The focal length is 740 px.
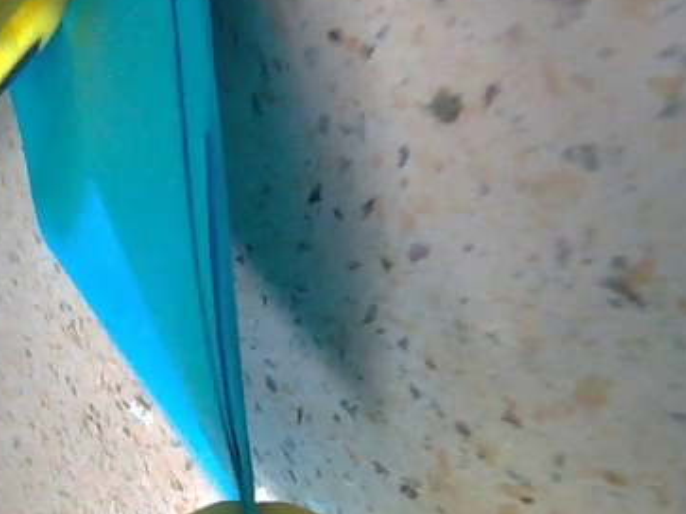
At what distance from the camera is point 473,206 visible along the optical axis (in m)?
0.077

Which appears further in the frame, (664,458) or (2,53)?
(2,53)

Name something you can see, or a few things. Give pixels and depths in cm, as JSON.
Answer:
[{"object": "table", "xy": [548, 89], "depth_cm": 6.8}]

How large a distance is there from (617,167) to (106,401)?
0.125 metres

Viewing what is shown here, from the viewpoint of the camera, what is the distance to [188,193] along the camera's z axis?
0.107 meters

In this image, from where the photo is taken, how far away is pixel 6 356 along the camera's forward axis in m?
0.207

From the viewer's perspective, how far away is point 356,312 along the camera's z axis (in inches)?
3.66

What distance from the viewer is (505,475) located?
81 mm

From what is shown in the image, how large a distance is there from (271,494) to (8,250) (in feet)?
0.362

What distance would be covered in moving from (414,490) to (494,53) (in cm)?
5.2

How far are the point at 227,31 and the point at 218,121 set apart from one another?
0.013 metres

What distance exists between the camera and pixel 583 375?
0.072 m

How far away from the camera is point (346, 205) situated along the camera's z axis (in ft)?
0.295

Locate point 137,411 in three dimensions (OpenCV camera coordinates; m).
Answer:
(-0.042, 0.032, 0.148)

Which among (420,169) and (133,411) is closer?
(420,169)

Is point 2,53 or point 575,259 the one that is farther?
point 2,53

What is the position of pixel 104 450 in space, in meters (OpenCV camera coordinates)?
(-0.055, 0.045, 0.166)

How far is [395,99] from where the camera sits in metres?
0.081
